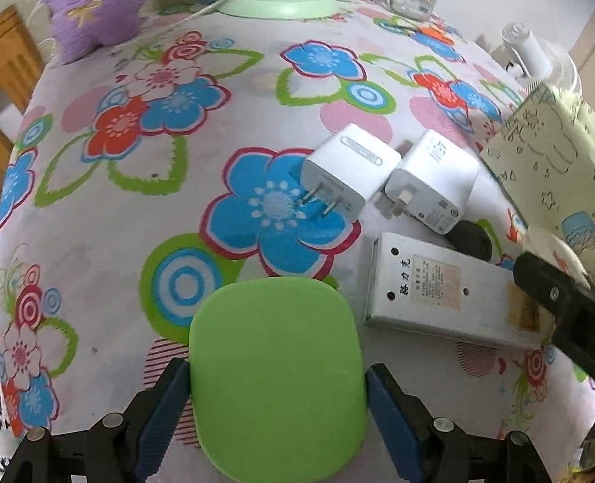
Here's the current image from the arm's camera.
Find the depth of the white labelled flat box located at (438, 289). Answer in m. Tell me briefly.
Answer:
From the lens, the white labelled flat box located at (438, 289) is about 0.126 meters away.
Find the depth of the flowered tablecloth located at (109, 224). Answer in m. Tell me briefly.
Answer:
From the lens, the flowered tablecloth located at (109, 224) is about 0.148 meters away.
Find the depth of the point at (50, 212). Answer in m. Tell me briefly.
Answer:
From the lens, the point at (50, 212) is about 0.148 meters away.
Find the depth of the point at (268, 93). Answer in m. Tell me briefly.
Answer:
From the lens, the point at (268, 93) is about 0.207 meters away.
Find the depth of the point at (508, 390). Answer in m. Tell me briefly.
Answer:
From the lens, the point at (508, 390) is about 0.129 meters away.
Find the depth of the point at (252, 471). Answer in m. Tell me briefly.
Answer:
From the lens, the point at (252, 471) is about 0.086 meters away.
